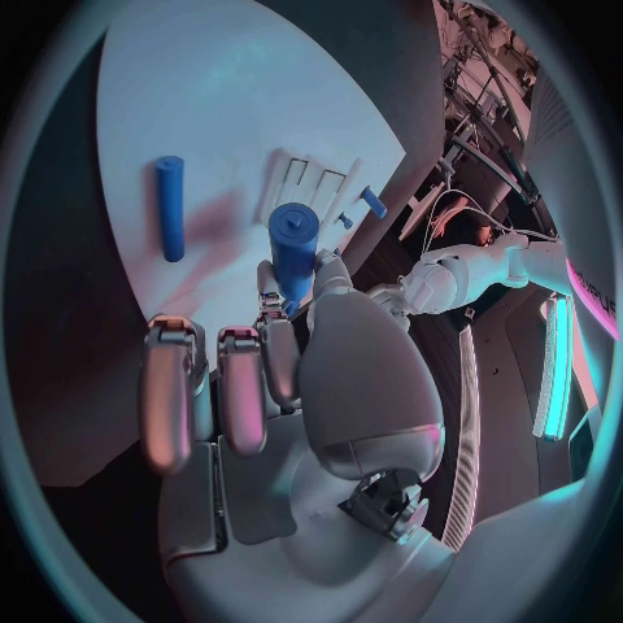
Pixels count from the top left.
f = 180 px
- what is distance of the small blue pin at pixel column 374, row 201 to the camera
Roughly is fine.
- It's 23 centimeters away.
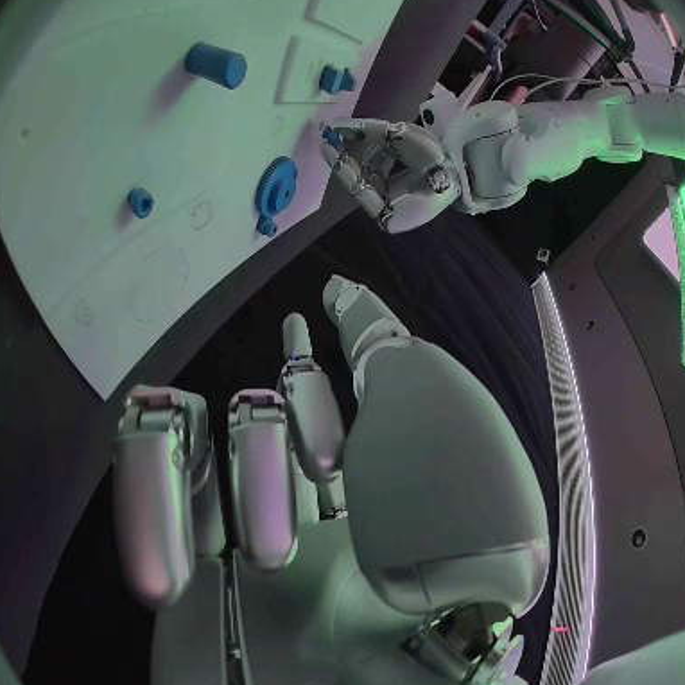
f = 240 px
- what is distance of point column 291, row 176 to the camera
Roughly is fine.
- It's 26 centimeters away.
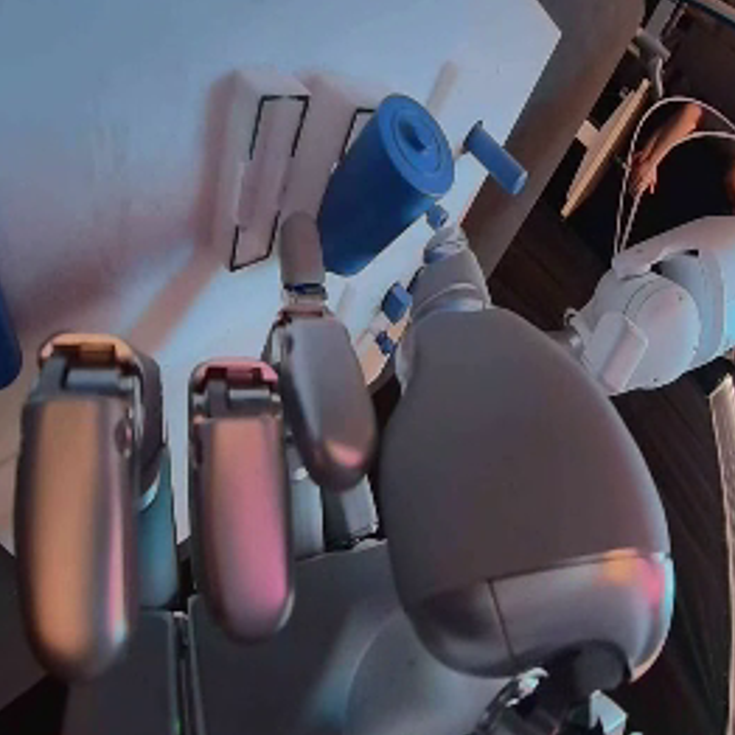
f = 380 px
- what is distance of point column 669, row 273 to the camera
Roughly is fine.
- It's 28 centimeters away.
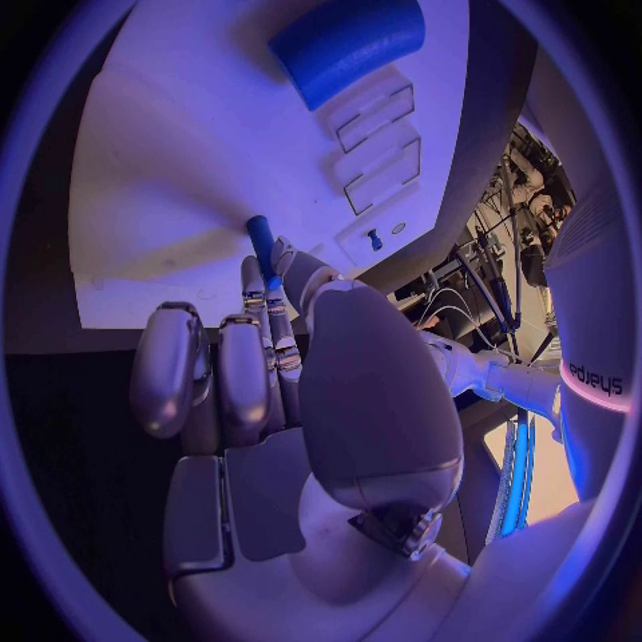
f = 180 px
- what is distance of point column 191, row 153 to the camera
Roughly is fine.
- It's 7 centimeters away.
